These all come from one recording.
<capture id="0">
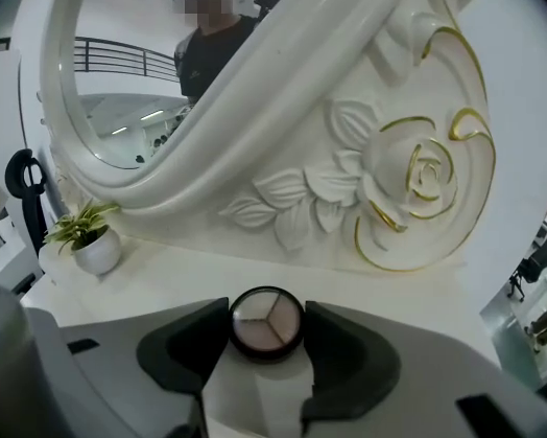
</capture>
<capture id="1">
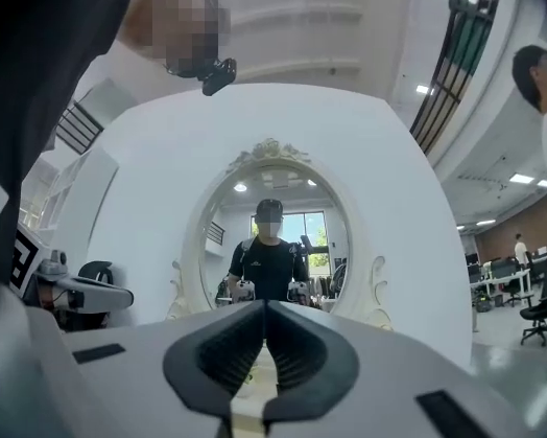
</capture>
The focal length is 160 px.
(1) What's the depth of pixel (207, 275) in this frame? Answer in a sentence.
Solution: The camera is 46.6 cm from pixel (207, 275).
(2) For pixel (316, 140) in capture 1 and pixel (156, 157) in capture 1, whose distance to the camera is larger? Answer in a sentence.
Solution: Pixel (156, 157) in capture 1 lies farther out.
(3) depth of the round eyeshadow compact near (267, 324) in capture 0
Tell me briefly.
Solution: About 8.0 cm.
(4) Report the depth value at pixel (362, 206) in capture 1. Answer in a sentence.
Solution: It's about 43.6 cm away.
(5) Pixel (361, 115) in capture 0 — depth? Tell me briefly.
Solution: 7.5 cm from the camera.
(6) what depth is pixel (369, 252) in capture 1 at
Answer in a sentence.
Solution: It's 36.8 cm away.
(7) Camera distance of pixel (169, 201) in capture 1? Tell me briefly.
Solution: Roughly 59.0 cm.
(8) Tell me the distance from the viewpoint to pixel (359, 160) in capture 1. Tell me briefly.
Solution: Somewhere near 51.8 cm.
